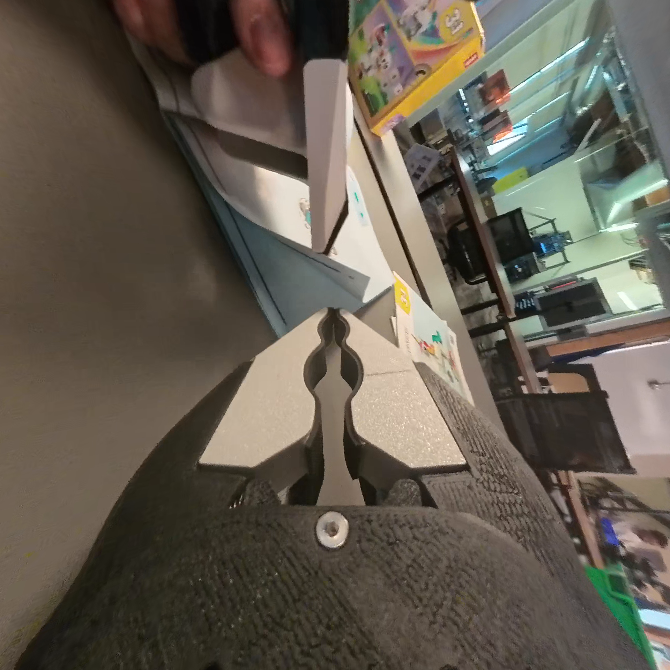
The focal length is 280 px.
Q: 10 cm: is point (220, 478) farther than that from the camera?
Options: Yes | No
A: No
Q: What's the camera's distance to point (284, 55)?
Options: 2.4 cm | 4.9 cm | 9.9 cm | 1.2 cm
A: 9.9 cm
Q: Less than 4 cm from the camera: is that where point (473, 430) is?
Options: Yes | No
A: No
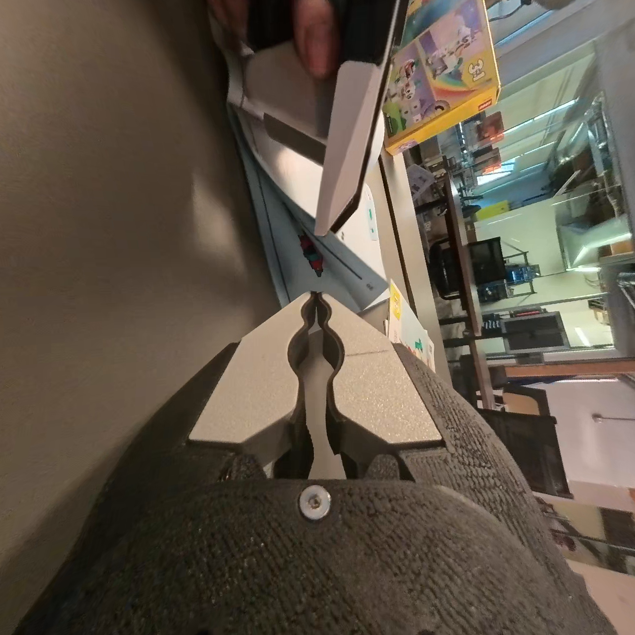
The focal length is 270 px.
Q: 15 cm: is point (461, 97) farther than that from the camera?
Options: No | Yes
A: Yes
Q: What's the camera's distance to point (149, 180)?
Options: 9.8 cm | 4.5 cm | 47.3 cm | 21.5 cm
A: 9.8 cm
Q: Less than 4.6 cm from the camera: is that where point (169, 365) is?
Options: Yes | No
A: No
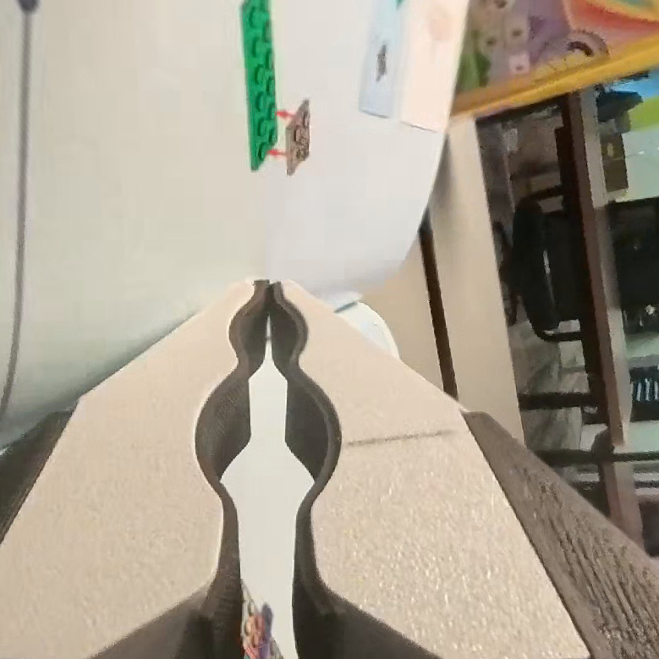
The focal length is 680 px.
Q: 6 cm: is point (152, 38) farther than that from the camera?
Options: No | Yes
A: Yes
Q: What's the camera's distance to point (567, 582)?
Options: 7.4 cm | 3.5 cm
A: 7.4 cm
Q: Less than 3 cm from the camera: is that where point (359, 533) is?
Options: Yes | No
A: No
